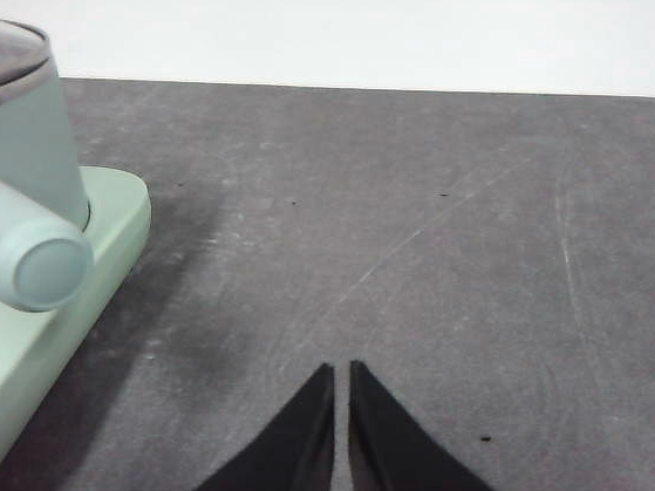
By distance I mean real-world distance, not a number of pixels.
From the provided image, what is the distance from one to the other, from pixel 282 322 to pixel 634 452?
0.617 ft

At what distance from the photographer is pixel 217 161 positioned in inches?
19.56

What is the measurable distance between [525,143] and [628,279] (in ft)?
0.76

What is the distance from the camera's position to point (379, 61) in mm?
666

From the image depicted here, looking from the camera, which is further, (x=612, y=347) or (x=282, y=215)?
(x=282, y=215)

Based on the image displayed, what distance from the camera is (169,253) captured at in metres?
0.37

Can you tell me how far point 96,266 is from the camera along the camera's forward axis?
10.56 inches

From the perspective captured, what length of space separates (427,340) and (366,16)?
18.71 inches

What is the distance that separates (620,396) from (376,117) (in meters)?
0.41

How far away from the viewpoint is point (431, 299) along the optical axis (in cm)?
32.9

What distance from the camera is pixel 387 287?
13.36 inches

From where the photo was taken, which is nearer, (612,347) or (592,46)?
(612,347)

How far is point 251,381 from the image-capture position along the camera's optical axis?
0.27 m

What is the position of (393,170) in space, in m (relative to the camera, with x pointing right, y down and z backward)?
(0.060, -0.069, -0.486)

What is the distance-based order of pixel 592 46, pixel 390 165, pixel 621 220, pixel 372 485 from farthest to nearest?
pixel 592 46
pixel 390 165
pixel 621 220
pixel 372 485

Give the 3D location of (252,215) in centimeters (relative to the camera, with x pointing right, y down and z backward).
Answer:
(-5.9, -2.4, -41.5)

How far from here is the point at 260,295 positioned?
0.33 meters

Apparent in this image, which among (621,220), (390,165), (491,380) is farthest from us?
(390,165)

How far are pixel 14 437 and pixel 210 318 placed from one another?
4.64 inches

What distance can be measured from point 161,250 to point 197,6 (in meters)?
0.41

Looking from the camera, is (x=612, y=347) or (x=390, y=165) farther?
(x=390, y=165)

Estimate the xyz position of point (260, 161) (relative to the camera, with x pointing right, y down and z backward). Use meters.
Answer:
(-0.063, -0.080, -0.500)

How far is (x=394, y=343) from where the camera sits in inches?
11.64
